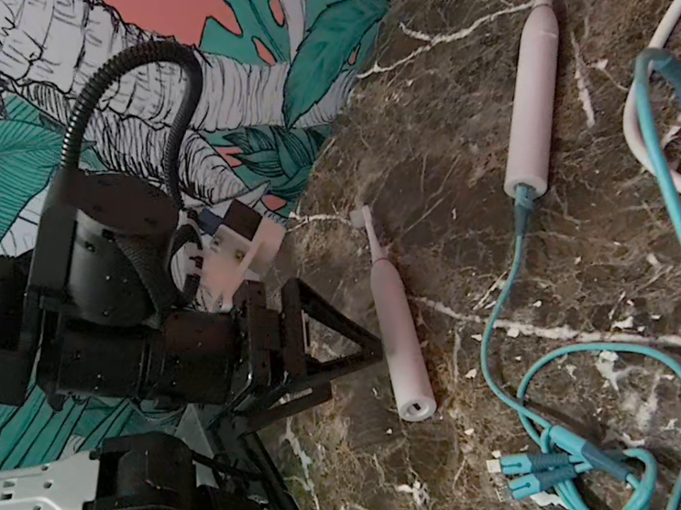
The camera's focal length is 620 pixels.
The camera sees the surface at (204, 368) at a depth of 36 centimetres.
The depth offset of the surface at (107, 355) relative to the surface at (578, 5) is -13 centimetres.
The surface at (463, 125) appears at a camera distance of 51 centimetres.
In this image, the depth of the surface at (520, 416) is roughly 36 centimetres.
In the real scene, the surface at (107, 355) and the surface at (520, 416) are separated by 23 centimetres, point to point.
